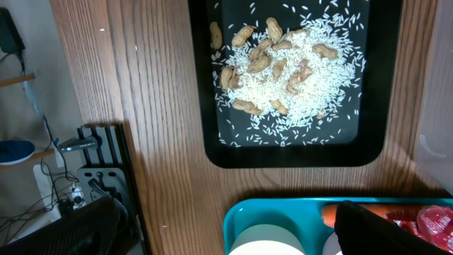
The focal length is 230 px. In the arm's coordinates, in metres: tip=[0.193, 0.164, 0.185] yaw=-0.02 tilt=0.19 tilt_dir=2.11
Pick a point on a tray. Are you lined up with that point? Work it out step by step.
Tray: at (235, 151)
Where the gripper would land: (242, 111)
Gap right in the picture ≈ -0.007 m
Gap up in the picture ≈ -0.053 m
Picture right, in the arm's axes = (cos(yaw), sin(yaw)) = (cos(-0.02), sin(-0.02)) = (1.000, -0.020)
Picture up, in the arm's axes = (-sin(yaw), cos(yaw)) = (0.020, 1.000)
Move = gap right × picture right + gap up × picture up = -0.007 × (1.000, -0.020) + (-0.053) × (0.020, 1.000) = (-0.008, -0.053) m
New position = tip + move = (0.193, 0.164) + (-0.008, -0.053) = (0.185, 0.111) m
Length of the move = √((-0.008)² + (-0.053)²) = 0.054 m
Lined up (within 0.02 m)? 0.054 ≥ 0.02, so no
